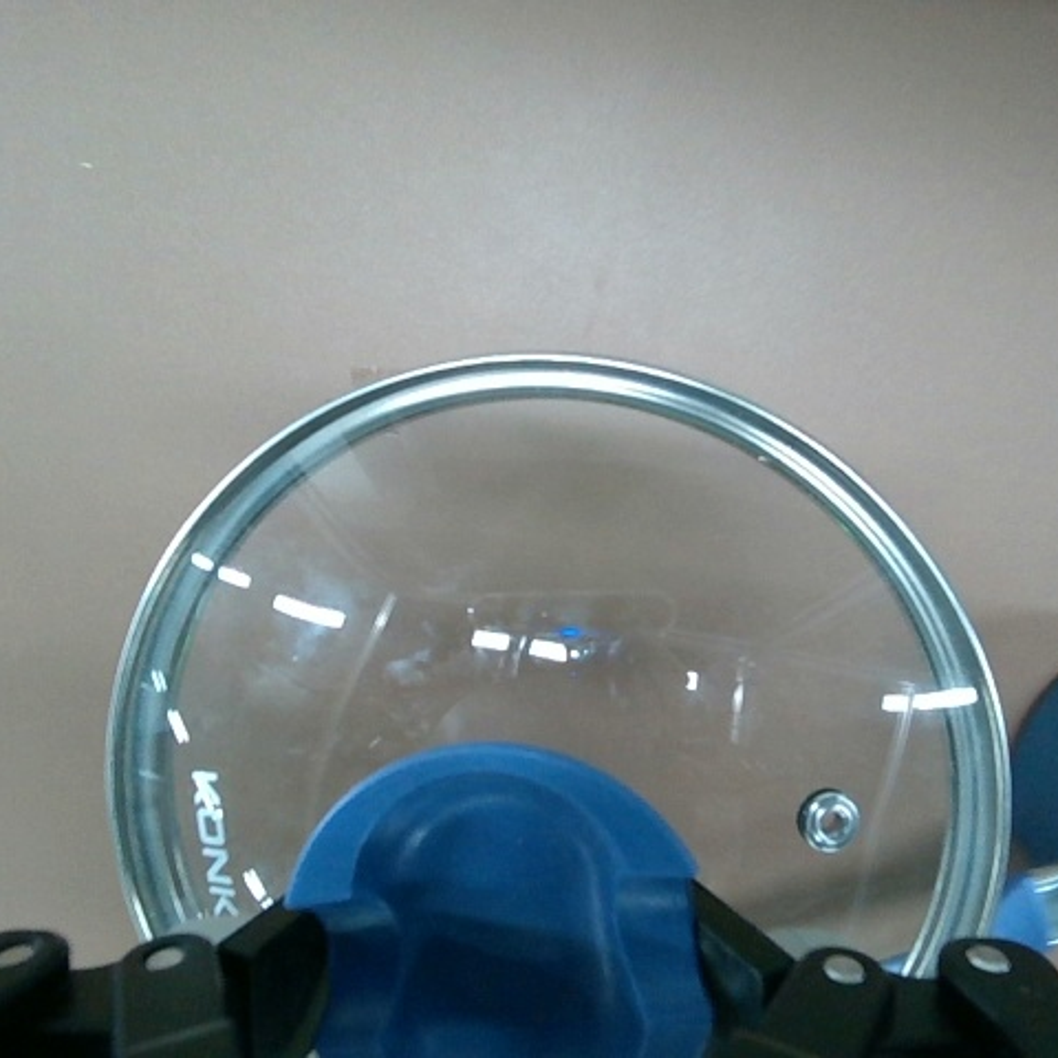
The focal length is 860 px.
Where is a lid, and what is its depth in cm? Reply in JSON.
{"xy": [578, 556], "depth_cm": 34.7}
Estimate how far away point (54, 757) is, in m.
0.438
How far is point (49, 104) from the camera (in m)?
0.365
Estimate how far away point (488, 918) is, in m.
0.126
